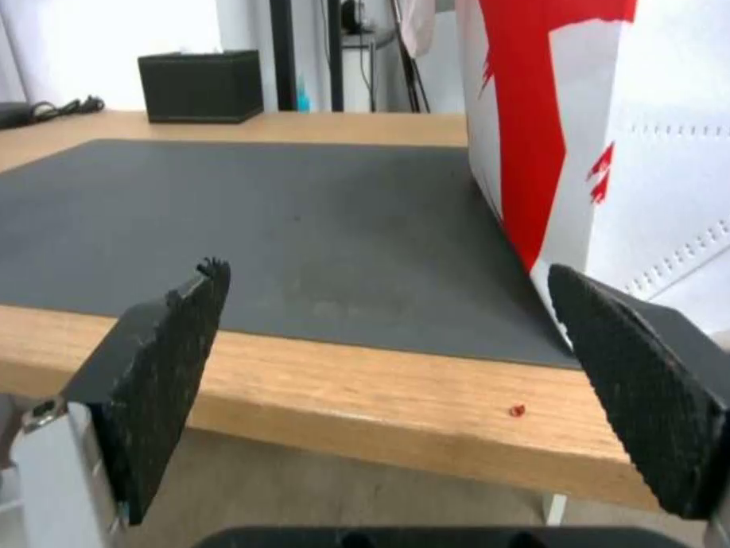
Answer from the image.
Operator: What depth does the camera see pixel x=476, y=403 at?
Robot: It's roughly 0.227m from the lens.
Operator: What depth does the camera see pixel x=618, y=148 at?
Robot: It's roughly 0.200m from the lens.
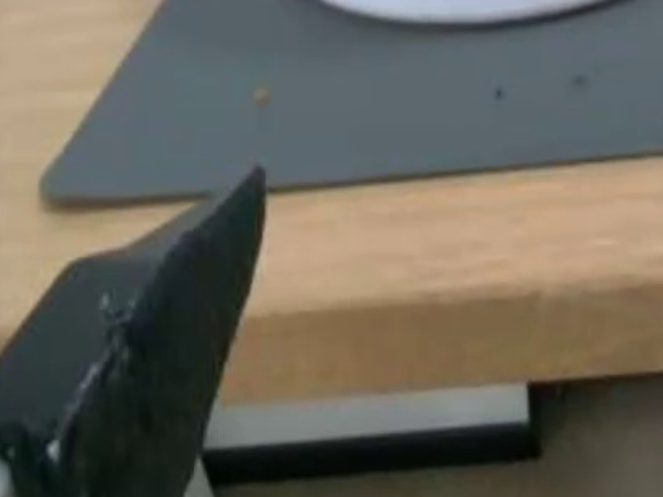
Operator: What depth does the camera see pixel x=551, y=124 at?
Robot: It's roughly 0.234m from the lens.
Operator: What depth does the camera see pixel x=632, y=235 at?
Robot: It's roughly 0.199m from the lens.
